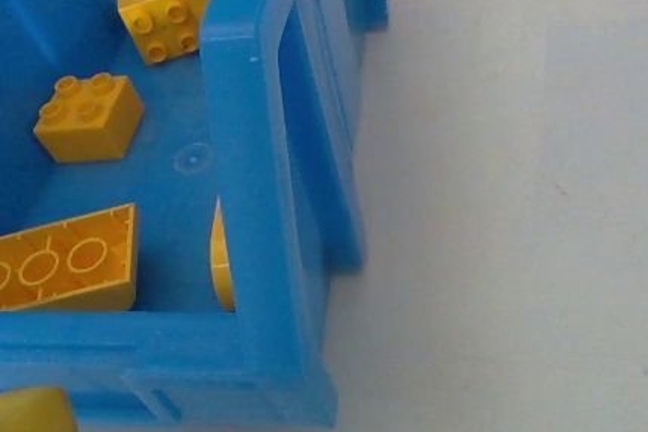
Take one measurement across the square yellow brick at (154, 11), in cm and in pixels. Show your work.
Physical size ~ 3.1 cm
Edges: (125, 20), (188, 1)
Apparent size = sqrt((188 - 125)**2 + (20 - 1)**2) = 66 px
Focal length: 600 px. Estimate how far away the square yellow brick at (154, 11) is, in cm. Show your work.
Depth = focal length * physical size / apparent size = 600 * 3.1 / 66 = 28.2 cm
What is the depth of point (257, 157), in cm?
10.5
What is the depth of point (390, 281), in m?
0.194
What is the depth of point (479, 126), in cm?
23.3
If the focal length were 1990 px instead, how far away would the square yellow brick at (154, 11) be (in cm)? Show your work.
Depth = focal length * physical size / apparent size = 1990 * 3.1 / 66 = 93.5 cm
